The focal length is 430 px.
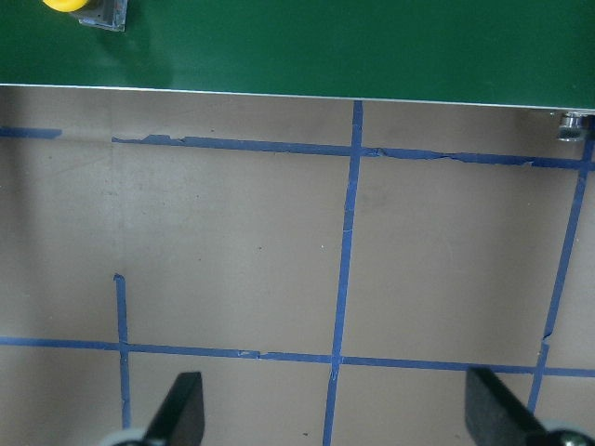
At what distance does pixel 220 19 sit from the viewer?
34.8cm

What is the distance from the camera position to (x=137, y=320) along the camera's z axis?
48.9 centimetres

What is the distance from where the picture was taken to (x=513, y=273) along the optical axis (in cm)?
47.3

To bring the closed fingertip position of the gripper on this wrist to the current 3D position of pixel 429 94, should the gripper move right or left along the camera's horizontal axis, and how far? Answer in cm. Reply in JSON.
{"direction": "right", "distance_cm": 9.5}

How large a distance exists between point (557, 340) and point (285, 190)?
1.162 feet

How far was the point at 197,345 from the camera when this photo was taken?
0.496 m

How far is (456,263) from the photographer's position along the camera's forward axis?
47.1cm

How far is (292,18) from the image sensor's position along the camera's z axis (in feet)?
1.141

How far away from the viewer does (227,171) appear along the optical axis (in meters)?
0.448

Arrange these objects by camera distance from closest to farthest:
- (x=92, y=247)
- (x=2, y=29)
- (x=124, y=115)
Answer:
(x=2, y=29)
(x=124, y=115)
(x=92, y=247)

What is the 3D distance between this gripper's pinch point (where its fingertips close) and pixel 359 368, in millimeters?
364

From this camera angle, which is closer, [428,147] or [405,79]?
[405,79]

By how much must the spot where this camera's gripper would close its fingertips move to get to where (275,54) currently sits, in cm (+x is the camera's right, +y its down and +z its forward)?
(-3.1, -19.5, 19.3)

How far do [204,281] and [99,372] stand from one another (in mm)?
172

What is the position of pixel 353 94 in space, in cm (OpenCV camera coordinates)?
(4.5, -10.6, 35.7)

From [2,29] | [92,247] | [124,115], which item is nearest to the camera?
[2,29]

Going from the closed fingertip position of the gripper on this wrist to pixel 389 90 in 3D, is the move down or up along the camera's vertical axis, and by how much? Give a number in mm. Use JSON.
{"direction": "up", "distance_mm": 167}

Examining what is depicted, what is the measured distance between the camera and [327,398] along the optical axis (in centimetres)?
51.2

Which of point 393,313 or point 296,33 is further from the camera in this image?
point 393,313

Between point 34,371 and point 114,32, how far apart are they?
0.399 meters

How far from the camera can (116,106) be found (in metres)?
0.433

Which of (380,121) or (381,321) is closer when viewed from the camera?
(380,121)

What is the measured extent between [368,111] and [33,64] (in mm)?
300

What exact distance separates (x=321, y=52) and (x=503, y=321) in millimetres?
355

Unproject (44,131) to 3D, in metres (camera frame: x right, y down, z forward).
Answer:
(-0.260, -0.094, 0.439)

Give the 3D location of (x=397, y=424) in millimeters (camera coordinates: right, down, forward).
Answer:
(118, 242, 520)

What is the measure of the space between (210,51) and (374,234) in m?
0.242
